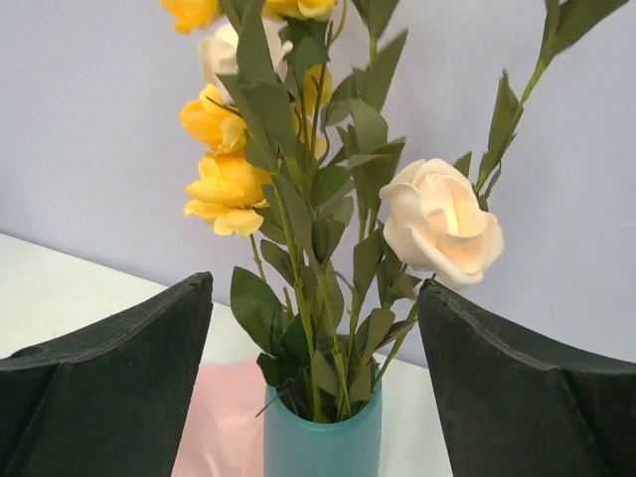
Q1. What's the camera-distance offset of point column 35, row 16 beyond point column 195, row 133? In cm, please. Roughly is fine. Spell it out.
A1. seventeen centimetres

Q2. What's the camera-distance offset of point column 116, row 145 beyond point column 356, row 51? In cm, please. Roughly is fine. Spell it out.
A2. sixteen centimetres

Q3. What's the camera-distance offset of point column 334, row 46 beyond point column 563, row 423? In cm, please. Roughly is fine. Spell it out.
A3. twenty-six centimetres

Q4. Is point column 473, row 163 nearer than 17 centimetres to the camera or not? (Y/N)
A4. N

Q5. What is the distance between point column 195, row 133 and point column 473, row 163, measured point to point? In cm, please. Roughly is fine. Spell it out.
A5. twenty-three centimetres

